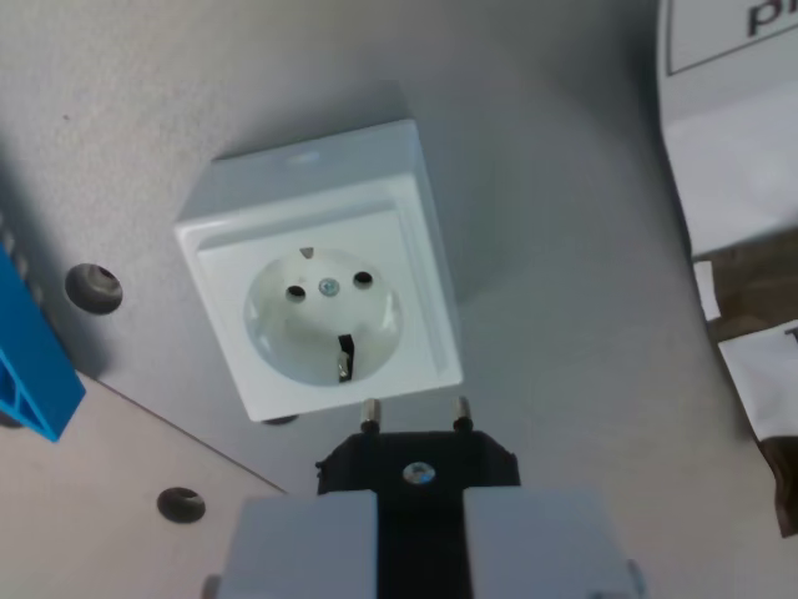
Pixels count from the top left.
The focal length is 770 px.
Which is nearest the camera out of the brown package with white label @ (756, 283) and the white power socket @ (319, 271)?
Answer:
white power socket
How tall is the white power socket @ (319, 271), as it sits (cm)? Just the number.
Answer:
4.9
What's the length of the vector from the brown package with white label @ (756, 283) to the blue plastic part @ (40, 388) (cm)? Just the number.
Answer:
21.3
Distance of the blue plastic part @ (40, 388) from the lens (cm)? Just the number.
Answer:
22.6
